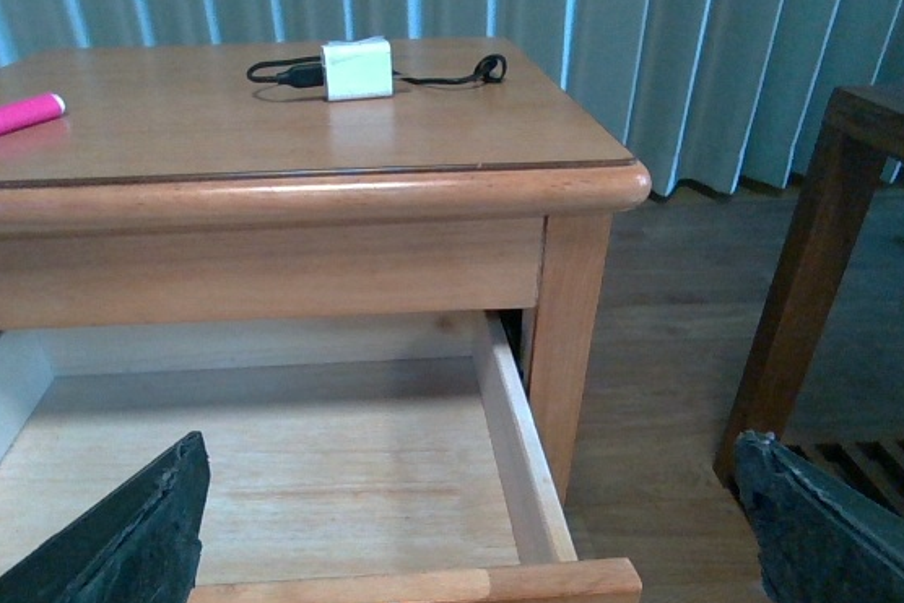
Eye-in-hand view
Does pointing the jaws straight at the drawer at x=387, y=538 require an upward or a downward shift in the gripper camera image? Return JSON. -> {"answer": "down"}
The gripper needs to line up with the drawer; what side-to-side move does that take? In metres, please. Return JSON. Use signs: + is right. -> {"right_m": -0.021}
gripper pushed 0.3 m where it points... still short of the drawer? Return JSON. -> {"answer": false}
